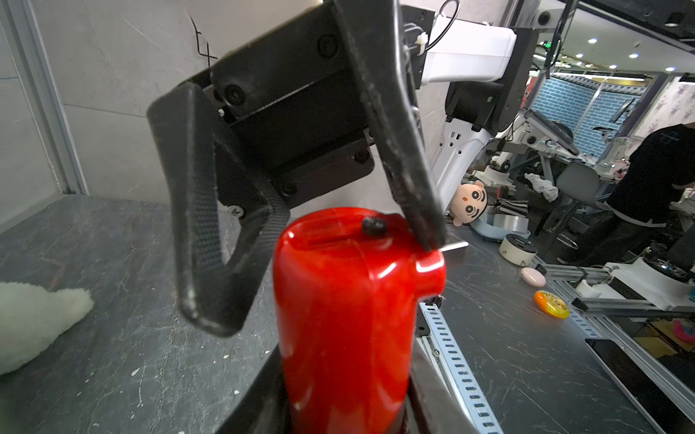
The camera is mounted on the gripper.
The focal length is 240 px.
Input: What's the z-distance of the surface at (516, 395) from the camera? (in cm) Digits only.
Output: 39.9
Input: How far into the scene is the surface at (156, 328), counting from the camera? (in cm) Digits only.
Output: 36.9
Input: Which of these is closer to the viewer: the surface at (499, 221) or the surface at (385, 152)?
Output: surface at (385, 152)
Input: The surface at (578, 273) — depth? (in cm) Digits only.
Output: 72.3
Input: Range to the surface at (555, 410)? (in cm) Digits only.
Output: 39.1
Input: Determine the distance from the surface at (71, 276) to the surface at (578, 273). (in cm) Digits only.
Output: 120.0
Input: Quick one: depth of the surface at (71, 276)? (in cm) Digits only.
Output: 41.0
